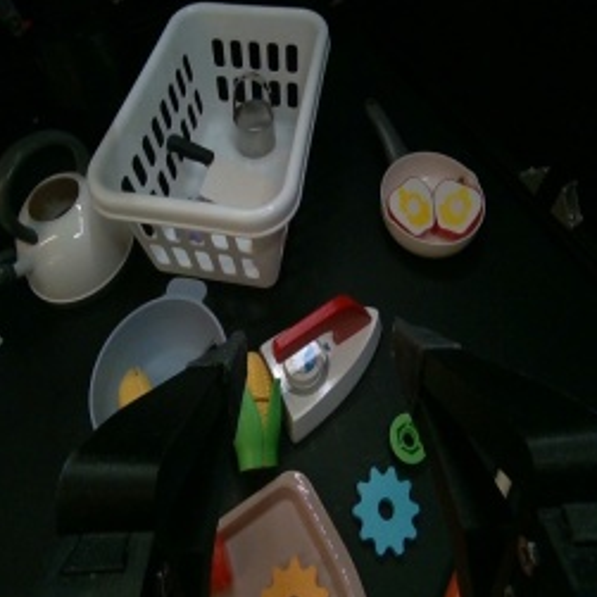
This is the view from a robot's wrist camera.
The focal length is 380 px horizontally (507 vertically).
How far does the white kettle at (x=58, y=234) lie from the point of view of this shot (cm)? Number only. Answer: 39.1
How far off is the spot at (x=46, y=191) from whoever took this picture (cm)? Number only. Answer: 40.3
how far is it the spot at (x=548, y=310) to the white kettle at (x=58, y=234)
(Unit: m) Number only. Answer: 0.525
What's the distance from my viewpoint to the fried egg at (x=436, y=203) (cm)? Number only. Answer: 43.1
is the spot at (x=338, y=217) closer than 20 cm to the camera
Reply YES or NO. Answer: NO
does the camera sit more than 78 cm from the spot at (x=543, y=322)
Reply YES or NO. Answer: NO
